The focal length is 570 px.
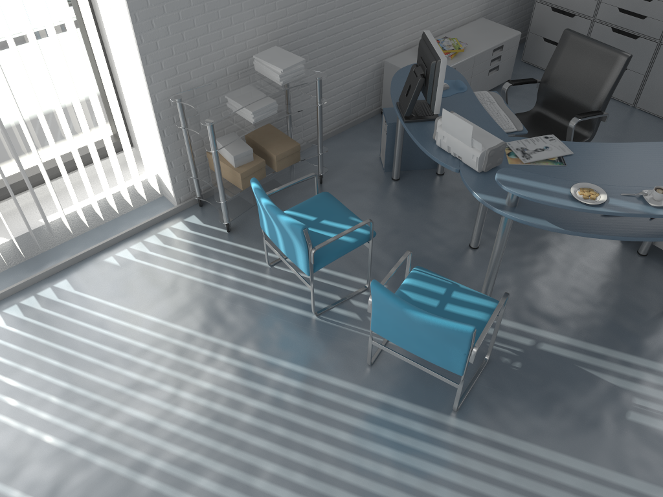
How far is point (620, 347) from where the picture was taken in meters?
3.12

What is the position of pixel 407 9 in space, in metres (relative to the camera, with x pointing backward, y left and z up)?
(-4.45, -0.59, 1.85)

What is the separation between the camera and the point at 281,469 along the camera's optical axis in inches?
104

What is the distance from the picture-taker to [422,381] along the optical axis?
2969 mm

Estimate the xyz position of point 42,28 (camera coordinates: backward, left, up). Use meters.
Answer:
(-3.33, 1.68, 1.27)

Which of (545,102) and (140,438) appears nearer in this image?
(140,438)

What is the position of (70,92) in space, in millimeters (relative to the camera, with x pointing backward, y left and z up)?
(-3171, 1439, 864)

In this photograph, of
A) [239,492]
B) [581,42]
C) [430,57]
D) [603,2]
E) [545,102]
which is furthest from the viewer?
[603,2]

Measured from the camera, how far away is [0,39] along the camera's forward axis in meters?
3.21

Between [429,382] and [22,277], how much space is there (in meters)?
2.51

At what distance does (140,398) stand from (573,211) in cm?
234

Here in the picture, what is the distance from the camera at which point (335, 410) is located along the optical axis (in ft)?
9.35

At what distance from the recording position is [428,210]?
394cm

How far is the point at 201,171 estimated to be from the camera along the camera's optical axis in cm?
378

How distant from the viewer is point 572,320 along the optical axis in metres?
3.25

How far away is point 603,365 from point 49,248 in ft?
11.0

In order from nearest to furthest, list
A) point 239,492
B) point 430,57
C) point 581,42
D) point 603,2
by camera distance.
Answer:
point 239,492
point 430,57
point 581,42
point 603,2

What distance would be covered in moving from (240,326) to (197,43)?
168 centimetres

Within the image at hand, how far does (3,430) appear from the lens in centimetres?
278

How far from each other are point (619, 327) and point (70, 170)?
3548 millimetres

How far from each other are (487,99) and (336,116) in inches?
52.8

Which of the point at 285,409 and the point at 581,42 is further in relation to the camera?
the point at 581,42

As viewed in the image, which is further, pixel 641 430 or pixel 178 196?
pixel 178 196
